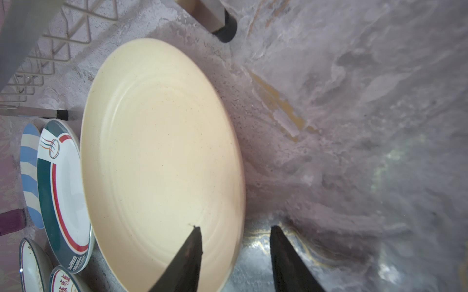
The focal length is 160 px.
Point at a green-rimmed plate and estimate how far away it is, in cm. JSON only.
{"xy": [69, 230], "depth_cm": 26.8}
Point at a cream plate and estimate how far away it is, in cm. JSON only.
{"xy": [161, 161], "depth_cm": 14.9}
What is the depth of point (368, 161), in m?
0.082
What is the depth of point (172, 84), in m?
0.131
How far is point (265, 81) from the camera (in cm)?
10.5
